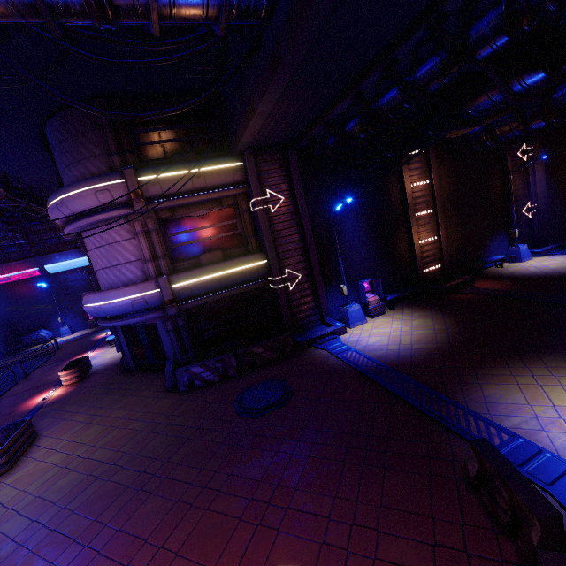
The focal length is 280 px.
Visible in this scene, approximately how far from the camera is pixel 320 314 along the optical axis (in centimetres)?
1498

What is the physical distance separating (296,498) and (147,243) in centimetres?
1133

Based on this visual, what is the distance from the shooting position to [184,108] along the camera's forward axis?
734 centimetres

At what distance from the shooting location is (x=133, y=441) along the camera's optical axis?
361 inches

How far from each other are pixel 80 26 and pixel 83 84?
3.03 m

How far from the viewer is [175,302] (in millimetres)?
12711

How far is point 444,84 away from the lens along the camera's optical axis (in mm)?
7656

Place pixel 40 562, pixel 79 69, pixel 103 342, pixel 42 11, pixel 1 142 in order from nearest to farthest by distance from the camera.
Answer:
pixel 42 11 < pixel 40 562 < pixel 79 69 < pixel 1 142 < pixel 103 342

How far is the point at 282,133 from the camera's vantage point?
11.7 m

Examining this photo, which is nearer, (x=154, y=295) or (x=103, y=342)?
(x=154, y=295)

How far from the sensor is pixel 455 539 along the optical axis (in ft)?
14.9

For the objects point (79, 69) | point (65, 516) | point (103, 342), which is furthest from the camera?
point (103, 342)

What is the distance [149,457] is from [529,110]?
21184 millimetres

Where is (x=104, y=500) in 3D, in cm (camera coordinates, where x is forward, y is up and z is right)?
(707, -543, -445)

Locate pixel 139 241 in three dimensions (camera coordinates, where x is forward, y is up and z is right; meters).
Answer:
(12.78, 1.86, -6.49)

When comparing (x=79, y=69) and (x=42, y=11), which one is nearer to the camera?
(x=42, y=11)

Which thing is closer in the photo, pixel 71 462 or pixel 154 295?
pixel 71 462

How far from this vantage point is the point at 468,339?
10.5m

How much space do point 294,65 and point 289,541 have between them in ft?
33.5

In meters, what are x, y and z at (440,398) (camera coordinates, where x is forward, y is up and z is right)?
(7.69, -3.14, 4.29)

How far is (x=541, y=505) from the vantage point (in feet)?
13.0

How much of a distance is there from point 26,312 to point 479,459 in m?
39.9

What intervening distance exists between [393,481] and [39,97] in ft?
56.7
